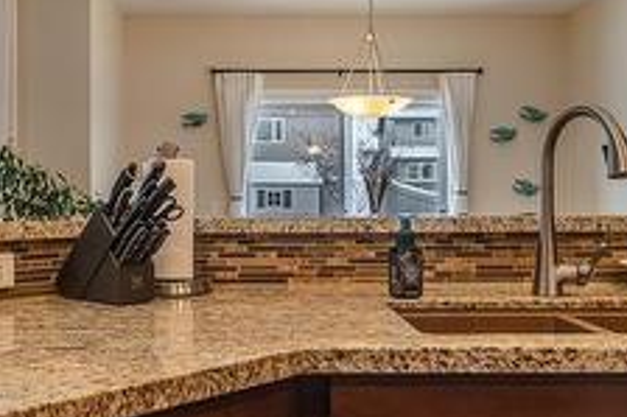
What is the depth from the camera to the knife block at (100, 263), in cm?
167.2
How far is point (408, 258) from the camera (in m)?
1.691
